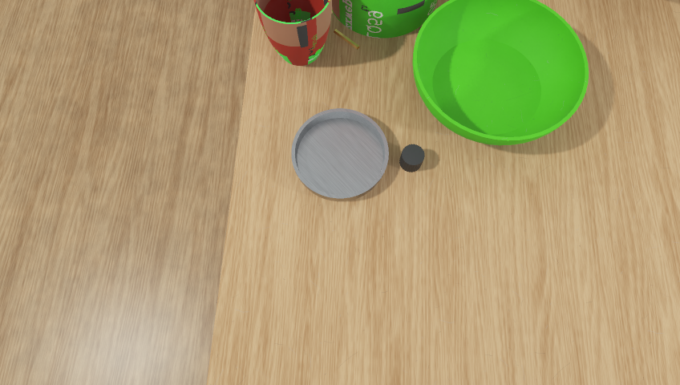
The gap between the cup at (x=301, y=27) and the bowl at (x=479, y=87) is 8.4cm.
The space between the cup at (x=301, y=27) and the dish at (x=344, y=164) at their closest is 5.9cm.
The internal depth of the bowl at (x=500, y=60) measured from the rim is 4.3cm.
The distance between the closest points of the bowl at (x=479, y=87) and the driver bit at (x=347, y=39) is 6.8cm.
